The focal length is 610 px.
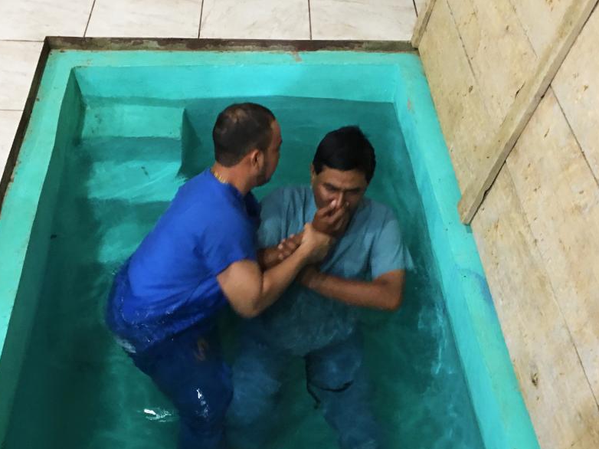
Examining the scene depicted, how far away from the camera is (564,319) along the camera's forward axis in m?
1.62

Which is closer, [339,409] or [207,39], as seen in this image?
[339,409]

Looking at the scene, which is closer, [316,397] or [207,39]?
[316,397]

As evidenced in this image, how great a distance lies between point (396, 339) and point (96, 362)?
3.71 feet

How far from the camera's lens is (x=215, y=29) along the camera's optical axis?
306 cm

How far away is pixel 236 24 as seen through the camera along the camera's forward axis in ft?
10.2

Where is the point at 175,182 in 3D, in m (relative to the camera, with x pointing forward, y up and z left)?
(2.81, 0.19, 0.57)

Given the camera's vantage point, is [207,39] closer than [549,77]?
No

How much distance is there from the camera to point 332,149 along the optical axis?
183 centimetres

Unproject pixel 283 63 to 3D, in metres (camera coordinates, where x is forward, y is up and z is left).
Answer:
(2.93, 0.75, 0.07)

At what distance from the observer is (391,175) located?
2950 millimetres

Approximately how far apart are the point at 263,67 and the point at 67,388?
168 cm

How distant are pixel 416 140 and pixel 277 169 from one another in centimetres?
67

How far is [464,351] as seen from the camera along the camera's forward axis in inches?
81.8

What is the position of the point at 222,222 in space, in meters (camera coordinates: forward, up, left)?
(1.70, 0.00, 0.21)

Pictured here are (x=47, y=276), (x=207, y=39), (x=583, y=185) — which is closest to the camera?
(x=583, y=185)

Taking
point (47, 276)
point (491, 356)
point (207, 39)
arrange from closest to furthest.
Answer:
1. point (491, 356)
2. point (47, 276)
3. point (207, 39)

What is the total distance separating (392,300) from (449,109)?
3.28 ft

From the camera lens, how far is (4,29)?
9.60 ft

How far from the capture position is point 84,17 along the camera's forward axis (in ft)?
10.0

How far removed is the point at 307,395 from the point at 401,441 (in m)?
0.36

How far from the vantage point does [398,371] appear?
2.26 meters

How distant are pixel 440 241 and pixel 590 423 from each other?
999mm
